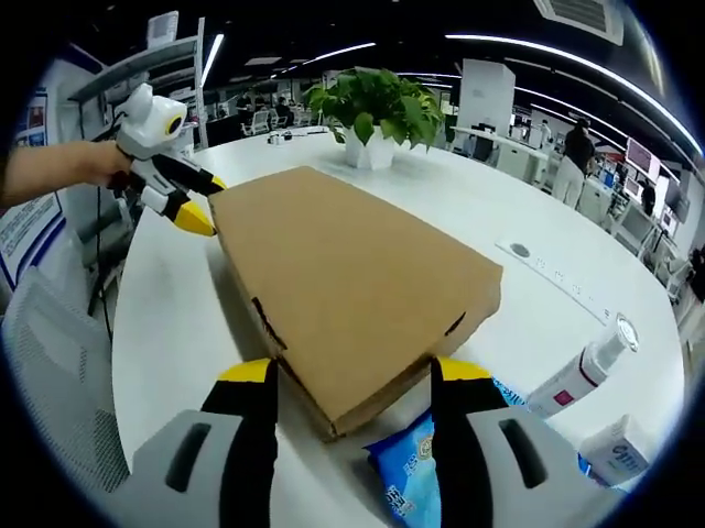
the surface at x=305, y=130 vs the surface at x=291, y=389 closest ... the surface at x=291, y=389
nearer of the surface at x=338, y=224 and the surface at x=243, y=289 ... the surface at x=243, y=289
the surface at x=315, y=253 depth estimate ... 15.2 centimeters
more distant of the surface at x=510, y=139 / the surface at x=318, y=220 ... the surface at x=510, y=139
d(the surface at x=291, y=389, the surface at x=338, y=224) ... 14.0 centimeters
